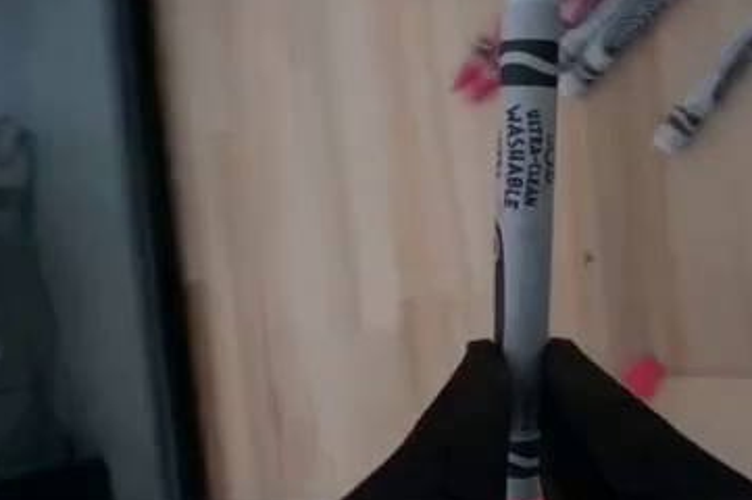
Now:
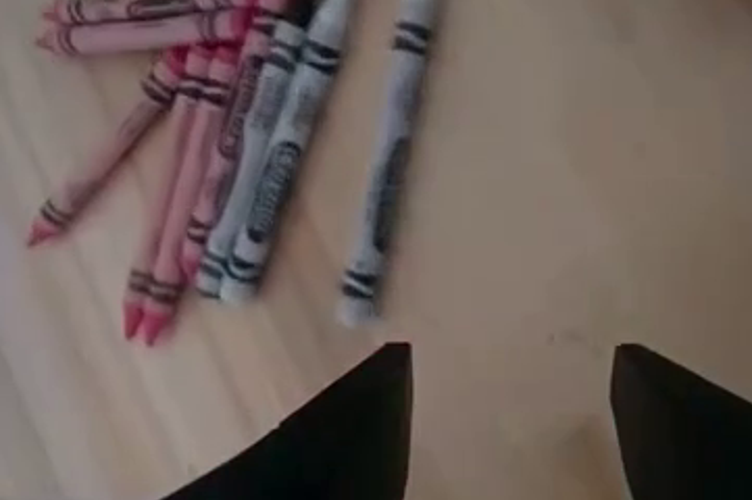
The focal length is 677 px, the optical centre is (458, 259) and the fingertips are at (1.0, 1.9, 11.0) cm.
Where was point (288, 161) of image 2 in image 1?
out of view
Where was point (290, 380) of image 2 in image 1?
[584, 174]
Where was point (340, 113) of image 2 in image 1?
out of view
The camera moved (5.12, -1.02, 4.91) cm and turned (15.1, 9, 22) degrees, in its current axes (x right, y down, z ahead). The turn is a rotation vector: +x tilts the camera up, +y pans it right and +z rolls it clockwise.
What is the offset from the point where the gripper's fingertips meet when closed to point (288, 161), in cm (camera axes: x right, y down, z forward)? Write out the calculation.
In image 1: out of view, so can't triangulate
Depth by eye ≈ 17.9 cm
Right of the camera = (x - centre x) × depth / focal length = (288 - 458) × 17.9 / 677 = -4.5 cm
Down from the camera = (y - centre y) × depth / focal length = (161 - 259) × 17.9 / 677 = -2.6 cm
From the fingertips = (right, down, depth) - fingertips = (-4.5, -2.6, 17.9) - (1.0, 1.9, 11.0) = (-5.5, -4.5, 6.9) cm
Between the fingers? no
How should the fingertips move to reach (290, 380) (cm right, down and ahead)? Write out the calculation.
In image 1: (584, 174)
Lens distortion: small
Corrected for the turn = (584, 174) rotated by (-15.1, -9, -22) degrees = (472, 329)
Shift in x = 472 - 290 = 182 px
Pixels from centre = 472 - 458 = 14 px
Depth = (focal length × move right - pixels from centre × move ahead) / shift = (677 × 5.12 - 14 × 4.91) / 182 = (3466.24 - 68.74) / 182 = 3397.5 / 182 = 18.7 cm
Right of the camera = (x - centre x) × depth / focal length = (290 - 458) × 18.7 / 677 = -4.6 cm
Down from the camera = (y - centre y) × depth / focal length = (380 - 259) × 18.7 / 677 = 3.3 cm
From the fingertips = (right, down, depth) - fingertips = (-4.6, 3.3, 18.7) - (1.0, 1.9, 11.0) = (-5.6, 1.4, 7.7) cm
Between the fingers? no
